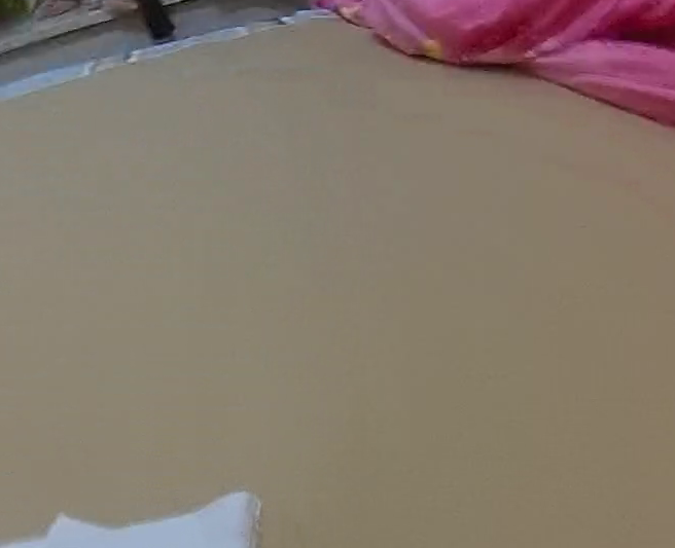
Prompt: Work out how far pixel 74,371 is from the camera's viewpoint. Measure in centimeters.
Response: 50.0

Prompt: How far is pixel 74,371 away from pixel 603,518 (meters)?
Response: 0.350

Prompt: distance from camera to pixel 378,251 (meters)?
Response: 0.593

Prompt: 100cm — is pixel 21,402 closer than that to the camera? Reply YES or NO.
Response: YES

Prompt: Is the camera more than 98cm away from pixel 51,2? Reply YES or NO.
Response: YES

